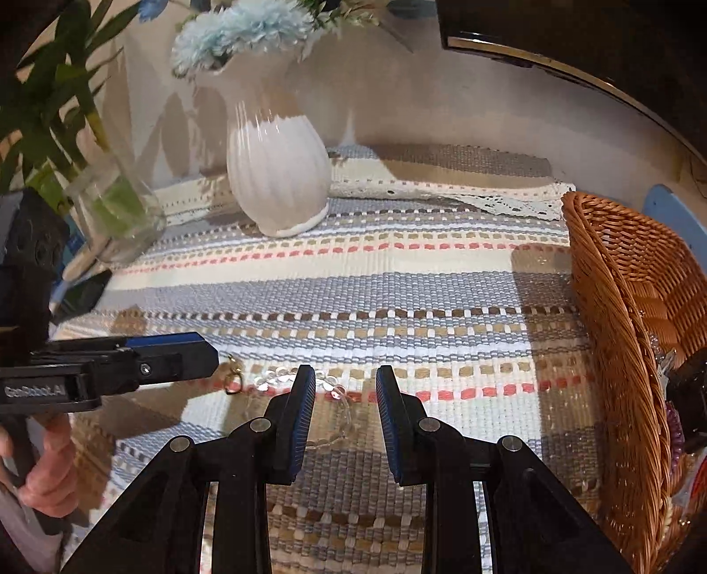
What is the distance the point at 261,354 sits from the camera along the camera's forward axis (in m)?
0.171

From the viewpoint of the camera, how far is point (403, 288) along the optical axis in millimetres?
188

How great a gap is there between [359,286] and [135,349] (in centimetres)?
15.1

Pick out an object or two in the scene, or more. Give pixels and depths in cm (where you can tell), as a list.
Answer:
- striped woven cloth (397,282): 19.2 cm
- glass vase (115,212)
- bracelet (336,393)
- wicker basket (619,353)
- white ribbed vase (276,176): 19.4 cm
- clasp (233,375): 16.2 cm

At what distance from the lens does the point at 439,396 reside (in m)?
0.136

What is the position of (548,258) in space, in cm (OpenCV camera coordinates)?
(17.2, -3.7, 18.6)

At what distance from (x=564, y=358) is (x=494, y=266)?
9.0 centimetres

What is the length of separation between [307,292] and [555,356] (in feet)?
0.591

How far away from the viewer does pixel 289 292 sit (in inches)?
8.04

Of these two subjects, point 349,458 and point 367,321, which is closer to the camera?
point 349,458

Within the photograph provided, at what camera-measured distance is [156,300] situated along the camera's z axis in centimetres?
22.7

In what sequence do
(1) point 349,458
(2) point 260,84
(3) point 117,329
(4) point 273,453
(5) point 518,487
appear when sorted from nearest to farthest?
1. (5) point 518,487
2. (4) point 273,453
3. (1) point 349,458
4. (2) point 260,84
5. (3) point 117,329

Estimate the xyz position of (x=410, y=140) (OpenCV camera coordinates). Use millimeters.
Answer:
(75, -194, 280)

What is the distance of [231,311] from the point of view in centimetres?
20.1

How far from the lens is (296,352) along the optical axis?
16.9 cm

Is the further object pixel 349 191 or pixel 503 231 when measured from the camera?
pixel 349 191

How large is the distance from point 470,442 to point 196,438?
15.3 centimetres

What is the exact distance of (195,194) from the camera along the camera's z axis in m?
0.322
